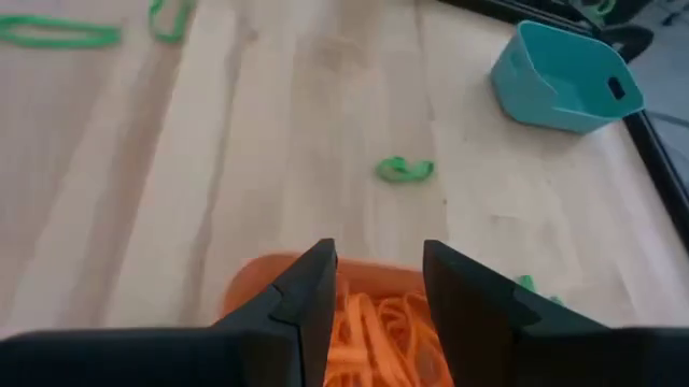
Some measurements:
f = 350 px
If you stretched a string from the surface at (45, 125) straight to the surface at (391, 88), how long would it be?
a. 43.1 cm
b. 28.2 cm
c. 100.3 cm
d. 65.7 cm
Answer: b. 28.2 cm
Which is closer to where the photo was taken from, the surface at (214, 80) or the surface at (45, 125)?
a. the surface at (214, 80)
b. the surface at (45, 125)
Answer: b. the surface at (45, 125)
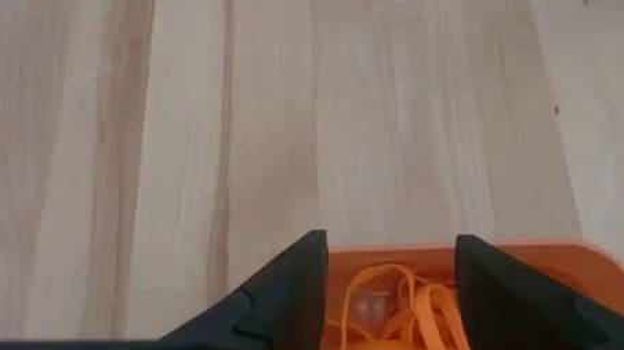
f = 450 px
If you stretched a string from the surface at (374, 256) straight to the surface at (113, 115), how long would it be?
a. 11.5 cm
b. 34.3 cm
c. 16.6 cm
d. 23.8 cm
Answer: c. 16.6 cm
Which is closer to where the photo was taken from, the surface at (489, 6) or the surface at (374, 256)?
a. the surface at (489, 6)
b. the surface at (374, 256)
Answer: b. the surface at (374, 256)
